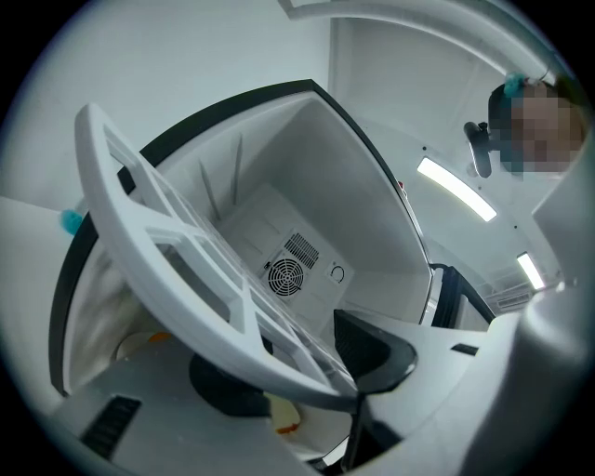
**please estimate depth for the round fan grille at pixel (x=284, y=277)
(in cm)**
~28.4 cm

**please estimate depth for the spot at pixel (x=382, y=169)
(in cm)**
~14.6 cm

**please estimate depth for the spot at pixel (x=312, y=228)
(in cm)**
~32.6 cm

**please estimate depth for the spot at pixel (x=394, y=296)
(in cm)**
~24.4 cm

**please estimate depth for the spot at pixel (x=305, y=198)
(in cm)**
~26.8 cm

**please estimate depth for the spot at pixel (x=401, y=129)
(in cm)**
~117.3 cm

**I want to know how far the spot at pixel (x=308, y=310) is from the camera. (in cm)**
~30.7 cm

